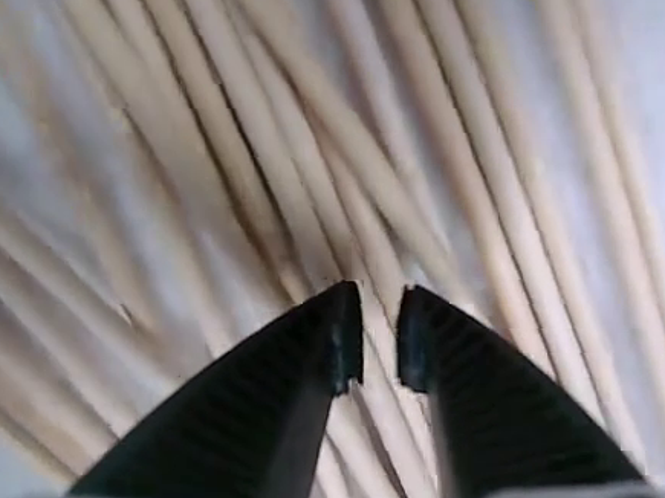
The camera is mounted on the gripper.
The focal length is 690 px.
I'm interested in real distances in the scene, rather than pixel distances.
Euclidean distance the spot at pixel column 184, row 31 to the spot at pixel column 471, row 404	8.5 cm
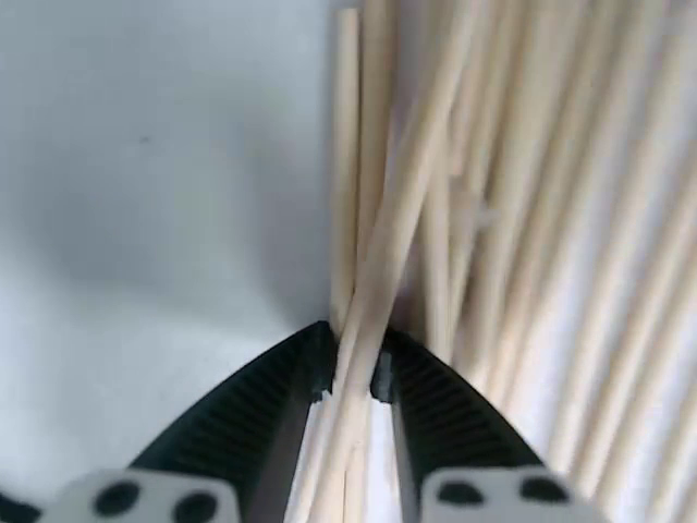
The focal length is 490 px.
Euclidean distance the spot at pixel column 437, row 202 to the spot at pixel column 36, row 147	9.9 cm
